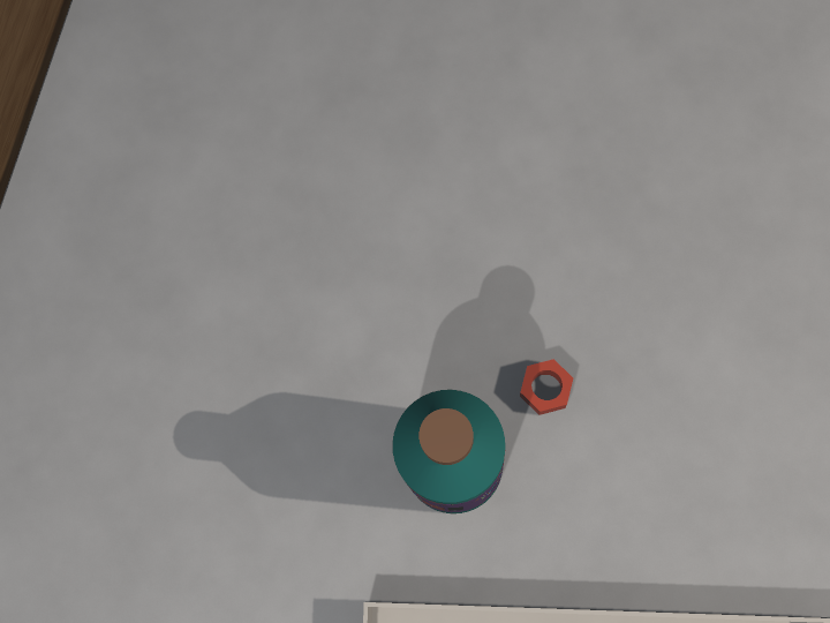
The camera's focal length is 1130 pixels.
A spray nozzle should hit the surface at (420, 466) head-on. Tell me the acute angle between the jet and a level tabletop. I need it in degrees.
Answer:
35
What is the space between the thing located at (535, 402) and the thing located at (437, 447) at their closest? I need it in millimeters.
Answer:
31
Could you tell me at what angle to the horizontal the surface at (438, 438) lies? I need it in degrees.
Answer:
0
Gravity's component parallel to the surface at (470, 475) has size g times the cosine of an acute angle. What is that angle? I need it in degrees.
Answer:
35
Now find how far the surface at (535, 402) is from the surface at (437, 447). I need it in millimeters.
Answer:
151
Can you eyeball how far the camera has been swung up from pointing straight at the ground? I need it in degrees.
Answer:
14
